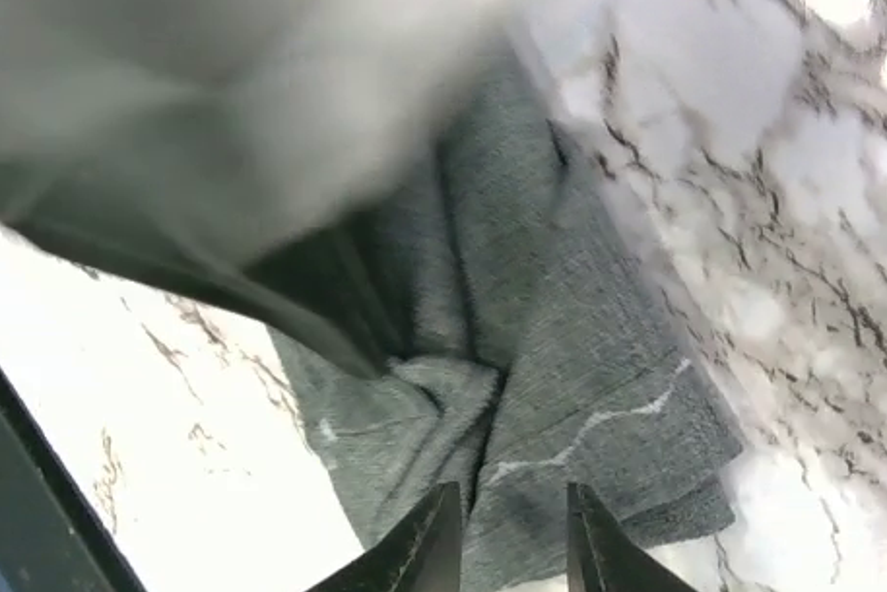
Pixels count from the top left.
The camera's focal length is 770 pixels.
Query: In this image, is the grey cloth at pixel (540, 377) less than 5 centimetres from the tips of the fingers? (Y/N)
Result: Y
